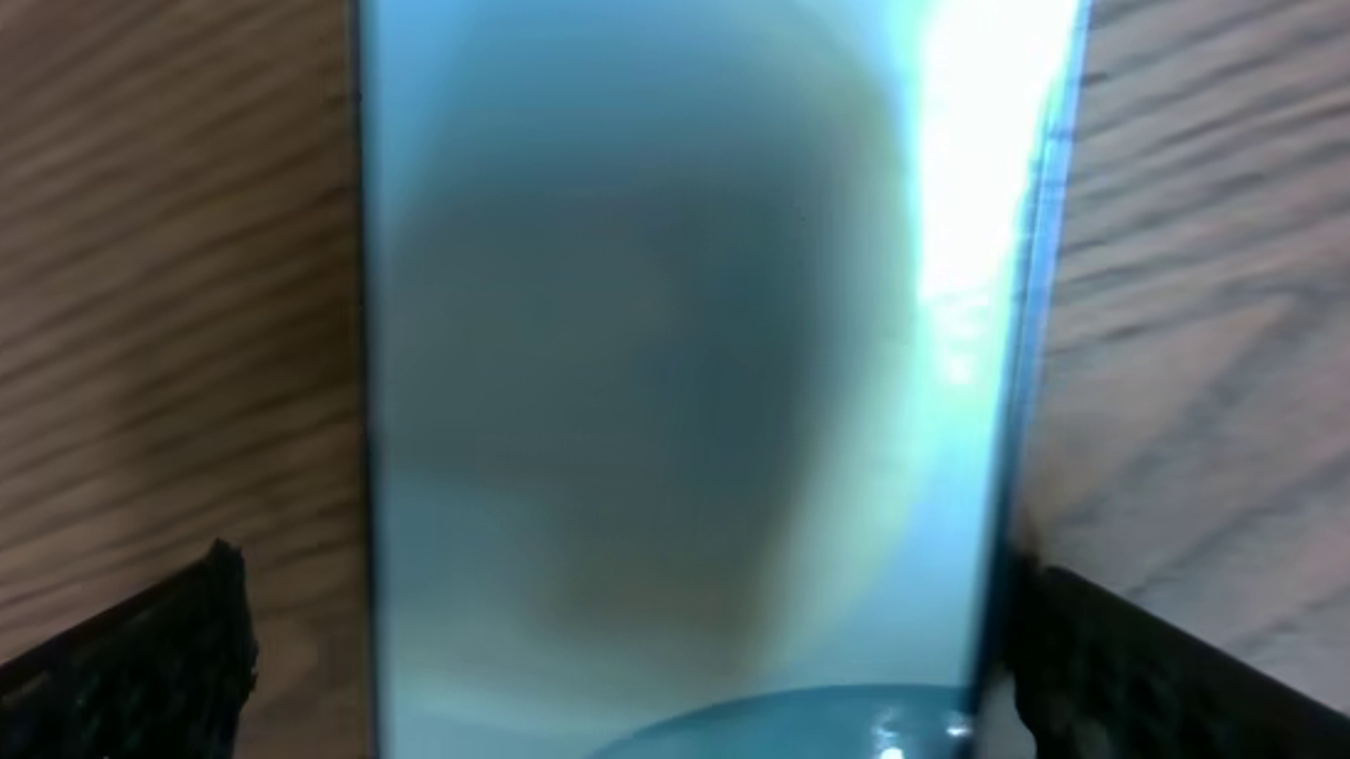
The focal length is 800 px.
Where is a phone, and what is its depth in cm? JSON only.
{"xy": [718, 77], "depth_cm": 8.1}
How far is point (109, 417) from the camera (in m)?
0.114
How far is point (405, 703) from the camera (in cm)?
9.9
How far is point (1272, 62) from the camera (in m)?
0.082
